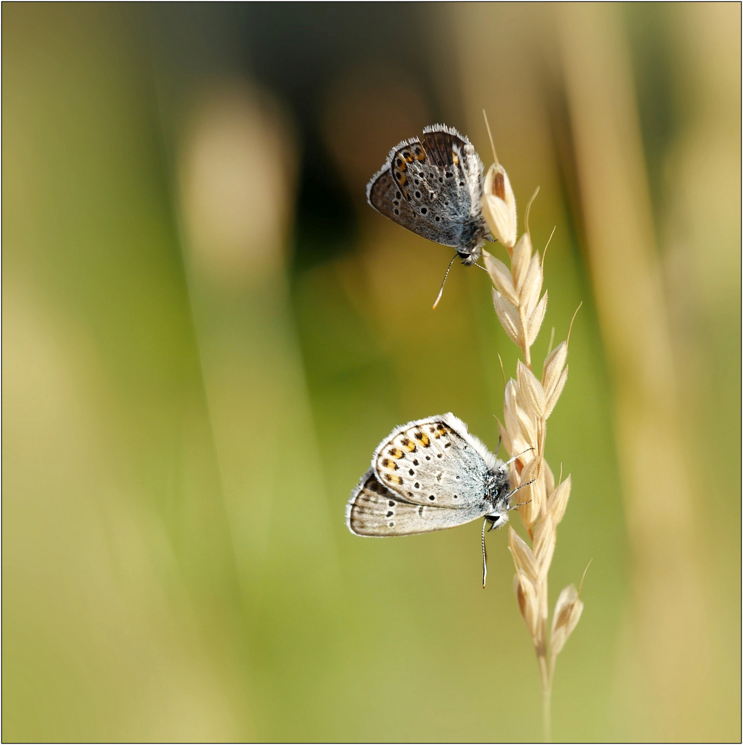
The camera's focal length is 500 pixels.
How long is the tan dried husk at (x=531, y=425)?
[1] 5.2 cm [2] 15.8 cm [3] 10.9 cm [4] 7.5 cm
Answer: [1]
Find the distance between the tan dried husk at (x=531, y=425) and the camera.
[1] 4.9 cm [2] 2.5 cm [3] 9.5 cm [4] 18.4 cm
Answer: [1]
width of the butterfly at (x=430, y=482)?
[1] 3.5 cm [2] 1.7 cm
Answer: [2]
